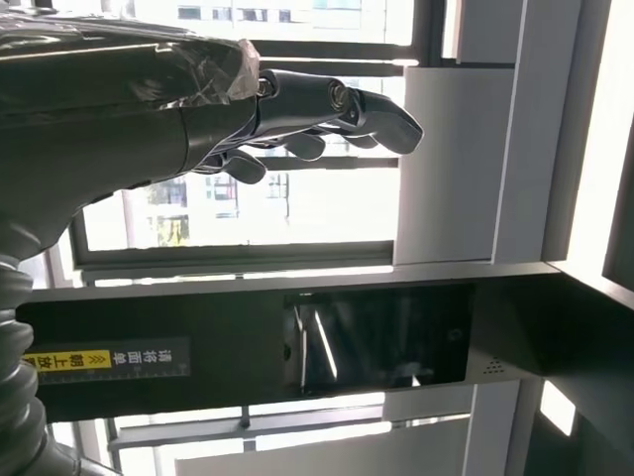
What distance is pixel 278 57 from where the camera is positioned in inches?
103.33

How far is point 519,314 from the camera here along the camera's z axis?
528 millimetres

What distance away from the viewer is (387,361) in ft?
1.714

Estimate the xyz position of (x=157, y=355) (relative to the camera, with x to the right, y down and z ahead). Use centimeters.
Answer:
(-18.3, 13.4, 48.0)

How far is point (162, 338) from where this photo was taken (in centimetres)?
47.5

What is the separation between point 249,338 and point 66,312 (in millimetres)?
200

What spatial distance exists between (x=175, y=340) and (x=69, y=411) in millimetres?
156

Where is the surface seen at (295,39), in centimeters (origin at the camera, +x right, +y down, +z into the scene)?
(-13.3, -121.9, 261.8)

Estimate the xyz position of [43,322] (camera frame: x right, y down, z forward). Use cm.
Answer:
(-29.9, 9.2, 45.3)

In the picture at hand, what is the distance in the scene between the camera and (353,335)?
505 millimetres

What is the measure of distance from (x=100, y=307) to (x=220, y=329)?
0.432 feet

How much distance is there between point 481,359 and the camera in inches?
21.28

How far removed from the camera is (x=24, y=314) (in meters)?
0.448

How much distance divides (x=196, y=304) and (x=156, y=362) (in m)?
0.086

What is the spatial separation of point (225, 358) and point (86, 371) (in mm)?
157

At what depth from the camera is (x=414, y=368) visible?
0.531 m

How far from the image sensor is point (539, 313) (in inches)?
20.91

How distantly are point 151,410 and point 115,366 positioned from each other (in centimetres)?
7.0
